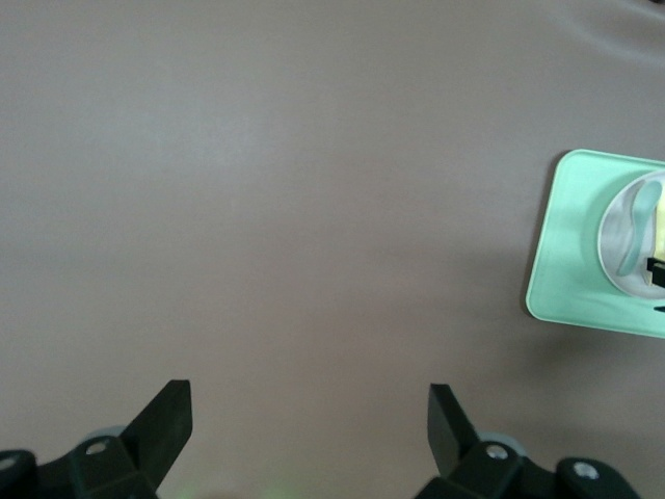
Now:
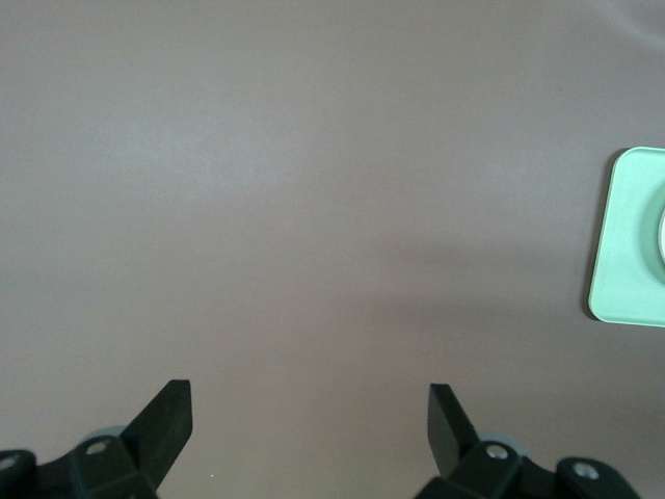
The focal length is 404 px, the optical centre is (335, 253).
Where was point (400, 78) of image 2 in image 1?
[349, 68]
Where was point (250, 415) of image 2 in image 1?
[192, 390]
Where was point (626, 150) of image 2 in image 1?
[569, 151]
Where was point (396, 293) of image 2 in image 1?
[337, 280]
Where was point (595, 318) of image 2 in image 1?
[532, 316]
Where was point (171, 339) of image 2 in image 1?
[117, 312]
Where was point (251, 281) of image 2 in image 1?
[197, 260]
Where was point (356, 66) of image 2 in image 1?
[306, 54]
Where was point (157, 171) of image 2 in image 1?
[108, 147]
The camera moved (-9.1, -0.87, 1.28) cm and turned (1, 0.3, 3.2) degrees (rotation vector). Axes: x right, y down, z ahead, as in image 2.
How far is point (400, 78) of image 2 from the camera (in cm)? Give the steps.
In image 1: (349, 68)
Lens distortion: small
With the camera's turn undone = (349, 68) rotated by (-1, -0.3, -3.2) degrees = (337, 76)
Disparity in x = 337 − 400 = -63 px
Pixels from centre = 337 − 335 = 2 px
Depth = (focal length × move right − pixels from centre × move ahead) ÷ disparity = (404 × (-9.1) − 2 × 1.28) ÷ (-63) = (-3676.4 − 2.56) ÷ (-63) = -3678.96 ÷ (-63) = 58.4 cm
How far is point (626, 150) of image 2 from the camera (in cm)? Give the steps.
In image 1: (569, 151)
Lens distortion: small
With the camera's turn undone = (569, 151) rotated by (-1, -0.3, -3.2) degrees = (559, 146)
Disparity in x = 559 − 626 = -67 px
Pixels from centre = 559 − 335 = 224 px
Depth = (focal length × move right − pixels from centre × move ahead) ÷ disparity = (404 × (-9.1) − 224 × 1.28) ÷ (-67) = (-3676.4 − 286.72) ÷ (-67) = -3963.12 ÷ (-67) = 59.2 cm
